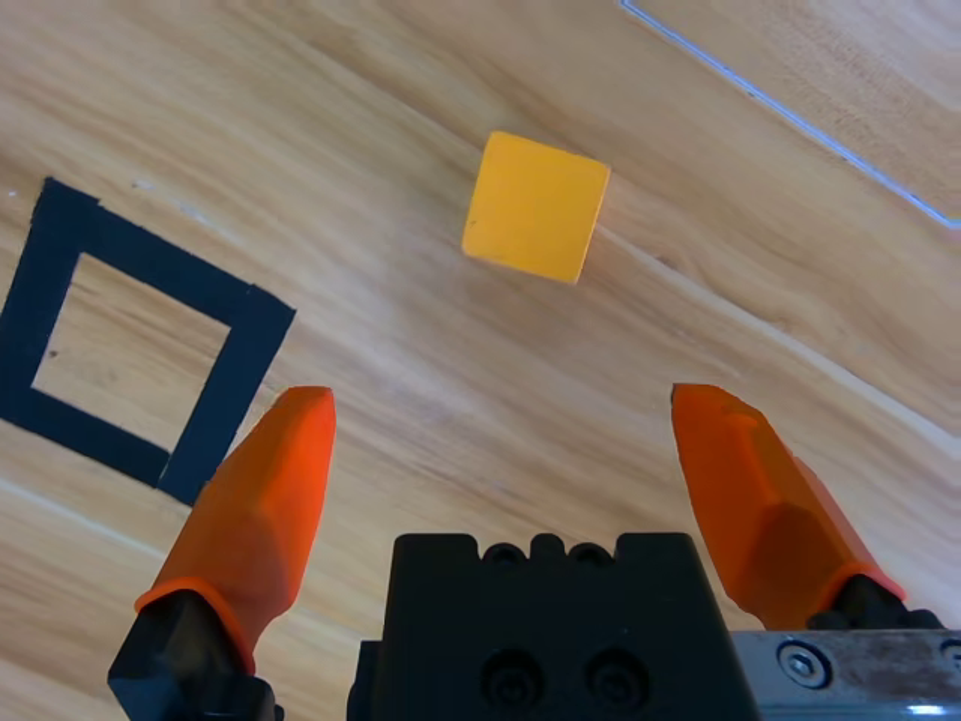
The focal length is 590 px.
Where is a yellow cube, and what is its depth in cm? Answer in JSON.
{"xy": [538, 194], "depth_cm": 18.2}
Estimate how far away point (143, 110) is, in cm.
21.1
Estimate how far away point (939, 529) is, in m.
0.260
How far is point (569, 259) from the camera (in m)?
0.187
